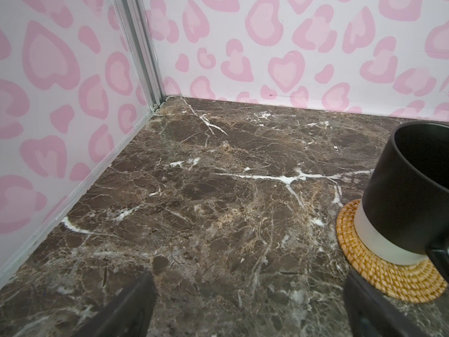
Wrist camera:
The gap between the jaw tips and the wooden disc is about 7 inches.
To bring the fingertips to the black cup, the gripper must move 5 inches right, 0 inches up and 2 inches forward.
